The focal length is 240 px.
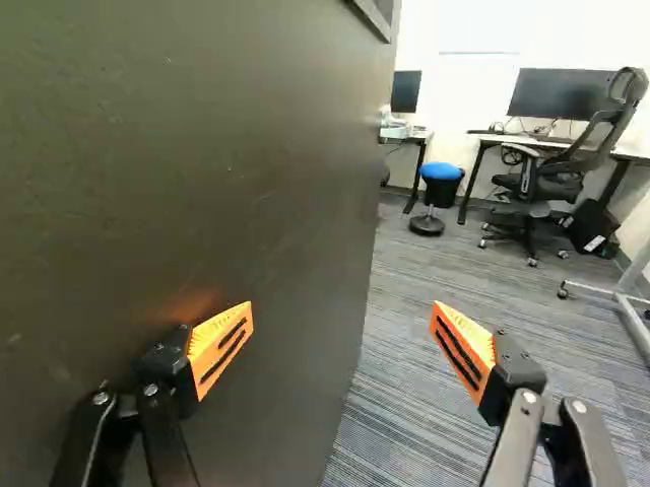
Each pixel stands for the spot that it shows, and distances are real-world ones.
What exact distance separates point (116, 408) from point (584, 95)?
3062mm

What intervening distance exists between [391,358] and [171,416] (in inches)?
47.63

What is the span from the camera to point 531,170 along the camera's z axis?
64.00 inches

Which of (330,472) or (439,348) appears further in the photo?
(439,348)

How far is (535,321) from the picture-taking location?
1365 millimetres

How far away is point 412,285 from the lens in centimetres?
163.1

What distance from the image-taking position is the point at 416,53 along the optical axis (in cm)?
239.1

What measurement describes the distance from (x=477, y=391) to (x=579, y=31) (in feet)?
10.434

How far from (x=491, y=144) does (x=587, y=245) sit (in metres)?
1.170

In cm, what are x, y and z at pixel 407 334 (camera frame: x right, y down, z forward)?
(39.6, 42.5, 129.1)

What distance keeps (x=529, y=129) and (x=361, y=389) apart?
277.3cm

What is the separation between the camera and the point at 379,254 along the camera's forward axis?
194.5 cm

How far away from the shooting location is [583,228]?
2075 millimetres

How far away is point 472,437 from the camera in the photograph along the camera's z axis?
2.929ft

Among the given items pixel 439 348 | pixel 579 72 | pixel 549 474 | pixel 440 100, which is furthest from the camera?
pixel 440 100

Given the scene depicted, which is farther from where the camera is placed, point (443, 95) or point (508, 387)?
point (443, 95)

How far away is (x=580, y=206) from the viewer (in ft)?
7.475

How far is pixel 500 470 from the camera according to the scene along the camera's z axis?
0.077 m

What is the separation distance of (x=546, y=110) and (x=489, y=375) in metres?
2.900

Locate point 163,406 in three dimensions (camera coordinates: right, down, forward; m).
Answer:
(-0.071, 0.063, 0.099)

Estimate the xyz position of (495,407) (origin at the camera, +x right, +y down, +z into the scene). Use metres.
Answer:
(0.075, 0.071, 0.111)

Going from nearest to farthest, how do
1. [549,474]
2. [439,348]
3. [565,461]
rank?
[565,461]
[549,474]
[439,348]

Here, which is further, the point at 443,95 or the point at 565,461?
the point at 443,95
